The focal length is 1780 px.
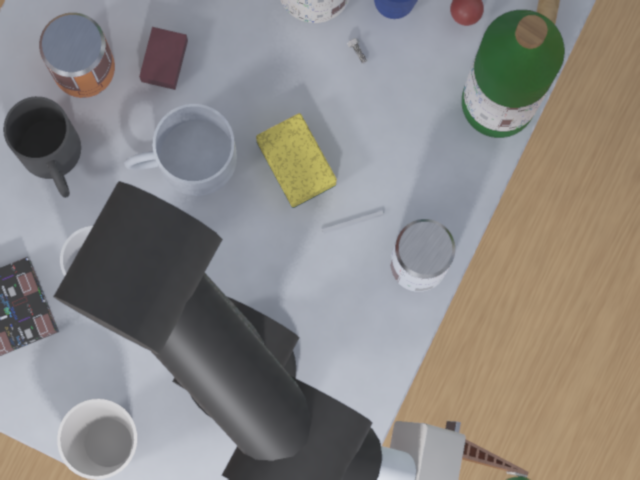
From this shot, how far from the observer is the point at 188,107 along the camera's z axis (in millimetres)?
2001

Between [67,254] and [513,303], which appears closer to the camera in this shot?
[67,254]

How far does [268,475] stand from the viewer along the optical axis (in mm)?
1523

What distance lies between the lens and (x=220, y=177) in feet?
6.579

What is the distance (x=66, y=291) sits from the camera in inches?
54.27

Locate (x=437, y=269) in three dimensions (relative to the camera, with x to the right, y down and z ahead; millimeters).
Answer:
(127, 32, 1926)

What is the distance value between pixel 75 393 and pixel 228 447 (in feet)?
0.608

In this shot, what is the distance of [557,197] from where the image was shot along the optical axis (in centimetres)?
283.5

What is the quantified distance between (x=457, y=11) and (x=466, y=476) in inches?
37.43

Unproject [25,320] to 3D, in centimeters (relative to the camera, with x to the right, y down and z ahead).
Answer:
(-33.3, 9.1, 200.9)

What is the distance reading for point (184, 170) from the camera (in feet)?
6.758

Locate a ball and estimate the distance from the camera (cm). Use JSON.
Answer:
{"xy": [467, 11], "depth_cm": 205.7}

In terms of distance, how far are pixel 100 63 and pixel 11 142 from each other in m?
0.134

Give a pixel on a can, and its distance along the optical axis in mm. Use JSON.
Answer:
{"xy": [77, 55], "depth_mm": 1971}

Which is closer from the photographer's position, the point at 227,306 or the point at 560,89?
the point at 227,306

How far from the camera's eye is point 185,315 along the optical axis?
141.0 cm

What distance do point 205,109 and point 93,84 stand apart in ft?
0.440

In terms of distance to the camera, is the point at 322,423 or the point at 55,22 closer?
the point at 322,423

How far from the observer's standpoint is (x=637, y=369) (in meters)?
2.794
